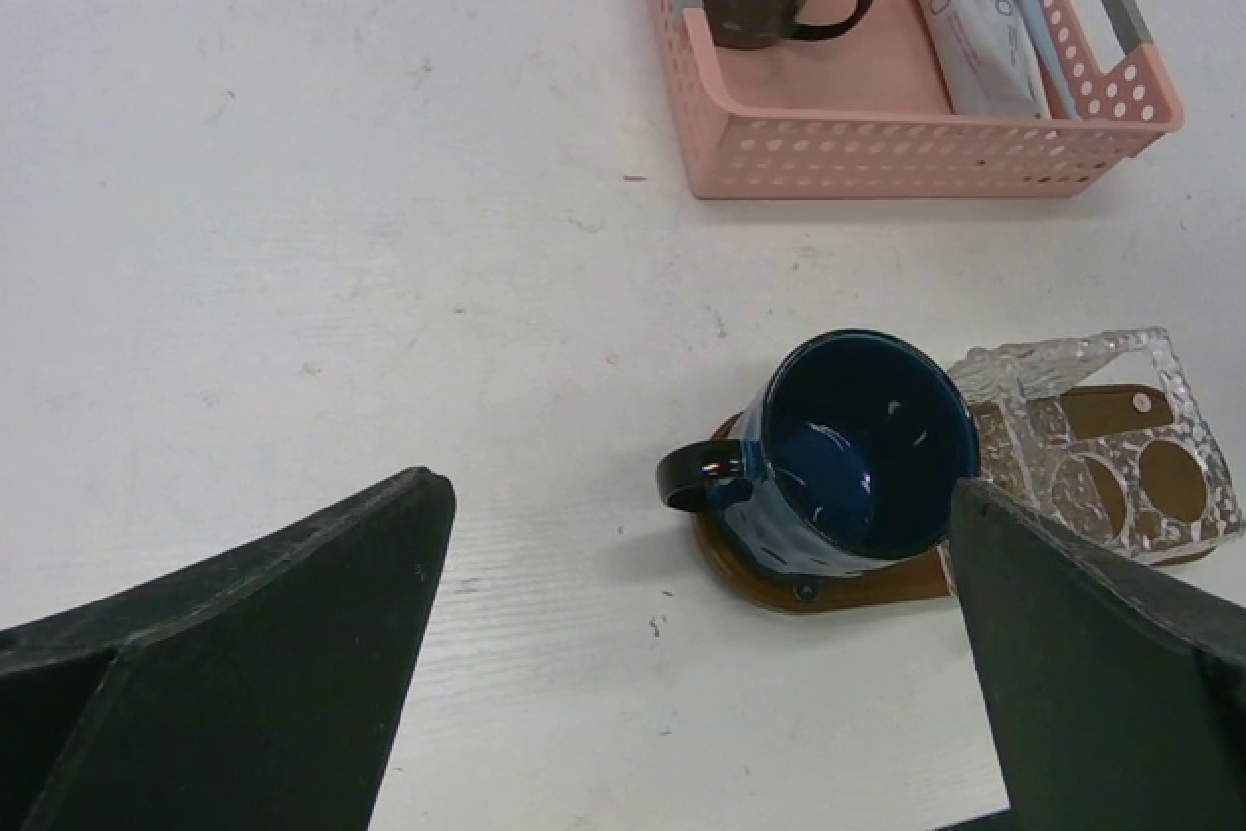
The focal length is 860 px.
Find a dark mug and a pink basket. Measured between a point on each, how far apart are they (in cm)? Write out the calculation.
Dark mug: pixel (843, 458), depth ≈ 39.6 cm
Pink basket: pixel (813, 117), depth ≈ 41.1 cm
Offset across the image ≈ 16.3 cm
Depth offset = 41.1 - 39.6 = 1.5 cm
Total distance = √(offset across the image² + depth offset²) = √(16.3² + 1.5²) = 16.4 cm
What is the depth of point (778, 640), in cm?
39.6
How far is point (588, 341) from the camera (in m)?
0.426
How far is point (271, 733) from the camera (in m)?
0.093
